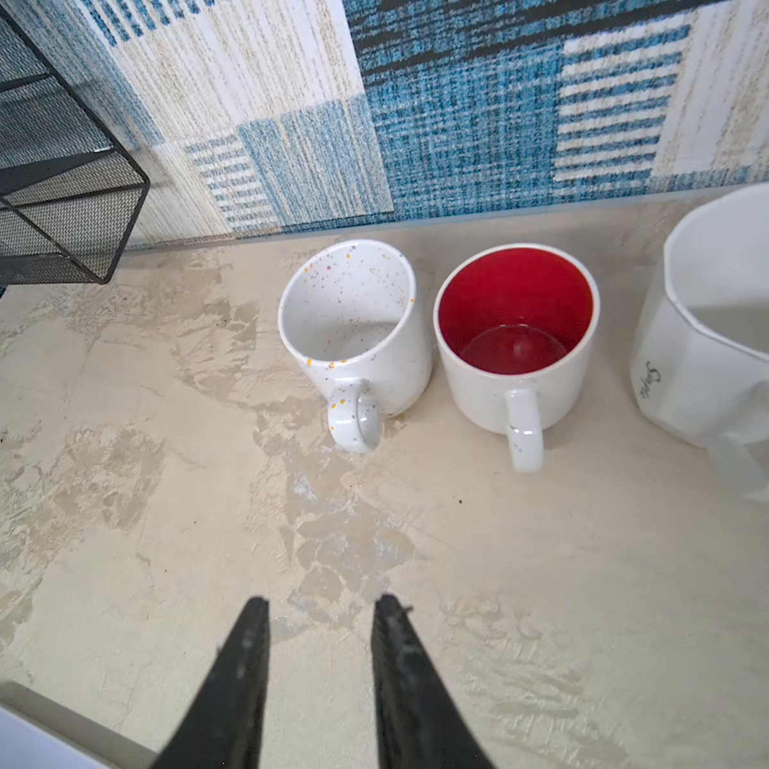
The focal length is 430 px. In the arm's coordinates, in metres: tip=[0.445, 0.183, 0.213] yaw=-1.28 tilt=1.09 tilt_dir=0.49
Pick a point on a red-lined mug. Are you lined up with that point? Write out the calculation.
Red-lined mug: pixel (518, 302)
Going straight down, the gripper lands at: (442, 660)
Error right in the image ≈ 0.086 m
Error up in the image ≈ 0.186 m
Image right, in the arm's axes = (cos(yaw), sin(yaw)) = (cos(-1.28), sin(-1.28)) = (0.287, -0.958)
Image up, in the arm's axes = (-sin(yaw), cos(yaw)) = (0.958, 0.287)
Move = error right × image right + error up × image up = 0.086 × (0.287, -0.958) + 0.186 × (0.958, 0.287) = (0.203, -0.029) m
Goal = tip + move = (0.445, 0.183) + (0.203, -0.029) = (0.648, 0.154) m
Length of the move = √(0.203² + (-0.029)²) = 0.205 m
Lined up (within 0.02 m)? 0.205 ≥ 0.02, so no
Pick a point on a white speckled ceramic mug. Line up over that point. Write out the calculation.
White speckled ceramic mug: pixel (351, 324)
Going straight down, the gripper lands at: (442, 660)
Error right in the image ≈ -0.032 m
Error up in the image ≈ 0.215 m
Image right, in the arm's axes = (cos(yaw), sin(yaw)) = (cos(-1.28), sin(-1.28)) = (0.287, -0.958)
Image up, in the arm's axes = (-sin(yaw), cos(yaw)) = (0.958, 0.287)
Move = error right × image right + error up × image up = -0.032 × (0.287, -0.958) + 0.215 × (0.958, 0.287) = (0.197, 0.092) m
Goal = tip + move = (0.445, 0.183) + (0.197, 0.092) = (0.642, 0.275) m
Length of the move = √(0.197² + 0.092²) = 0.217 m
Lined up before the move (within 0.02 m)? 0.217 ≥ 0.02, so no
